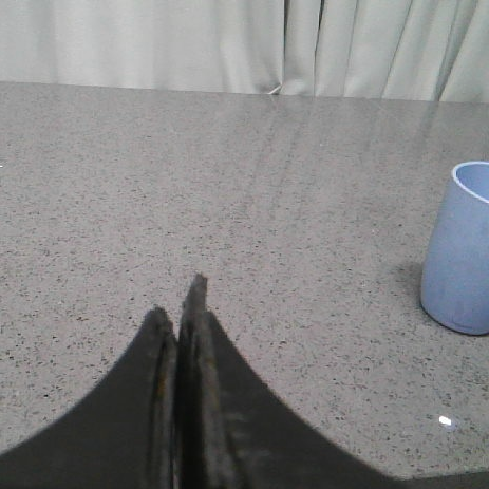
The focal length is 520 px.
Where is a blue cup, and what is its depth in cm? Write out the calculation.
Location: (472, 275)
Endpoints: (471, 162), (471, 334)
Apparent size = 334 − 162 = 172 px
Actual size ≈ 12.0 cm
Depth = focal length × actual size ÷ apparent size = 520 × 12.0 ÷ 172 = 36.3 cm
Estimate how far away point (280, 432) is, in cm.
6.8
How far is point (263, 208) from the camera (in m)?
0.500
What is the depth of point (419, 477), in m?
0.272
